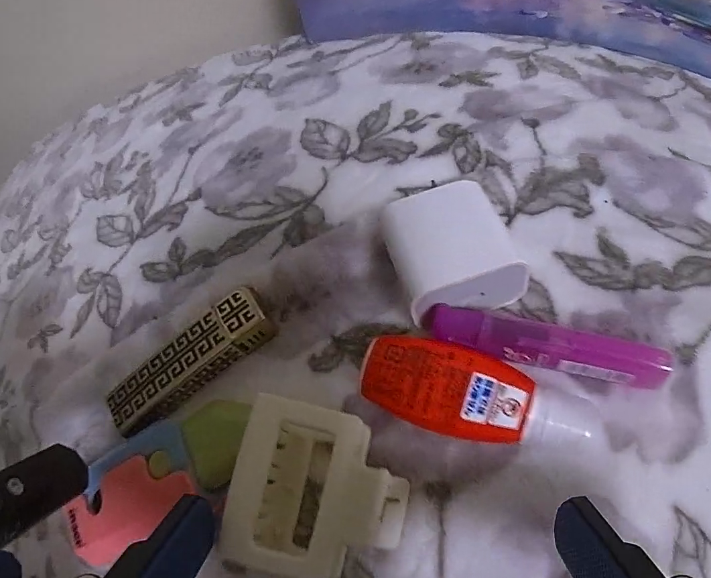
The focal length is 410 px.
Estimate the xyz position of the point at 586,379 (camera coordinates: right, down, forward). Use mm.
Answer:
(79, 28, 122)

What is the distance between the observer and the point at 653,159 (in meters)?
0.15

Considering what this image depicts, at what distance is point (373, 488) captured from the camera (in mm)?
101

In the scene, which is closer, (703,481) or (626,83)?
(703,481)

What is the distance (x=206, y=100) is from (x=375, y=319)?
260mm

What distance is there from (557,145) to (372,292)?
0.12 m

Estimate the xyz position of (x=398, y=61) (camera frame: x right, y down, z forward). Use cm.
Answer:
(2.7, -16.2, 25.7)

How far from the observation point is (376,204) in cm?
18.4

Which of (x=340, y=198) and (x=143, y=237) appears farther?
(x=143, y=237)

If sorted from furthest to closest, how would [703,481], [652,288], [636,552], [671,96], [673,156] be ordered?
[671,96], [673,156], [652,288], [703,481], [636,552]

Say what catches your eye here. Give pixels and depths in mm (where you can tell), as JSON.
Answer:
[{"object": "white case", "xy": [454, 251], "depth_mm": 131}, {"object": "red bottle", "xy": [447, 398], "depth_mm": 114}, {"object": "gold box", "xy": [193, 368], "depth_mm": 147}, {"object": "cream hair clip", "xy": [307, 489]}, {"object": "pink block", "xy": [126, 522], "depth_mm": 114}, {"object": "purple tube", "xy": [555, 348], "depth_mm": 116}]

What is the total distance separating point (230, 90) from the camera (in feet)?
0.97

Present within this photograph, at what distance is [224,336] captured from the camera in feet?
0.49

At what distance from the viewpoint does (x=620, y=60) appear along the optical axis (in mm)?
222

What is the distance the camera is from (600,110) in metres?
0.19

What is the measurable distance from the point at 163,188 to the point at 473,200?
197 mm

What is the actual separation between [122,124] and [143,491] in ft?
1.18

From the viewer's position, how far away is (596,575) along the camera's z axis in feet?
0.21
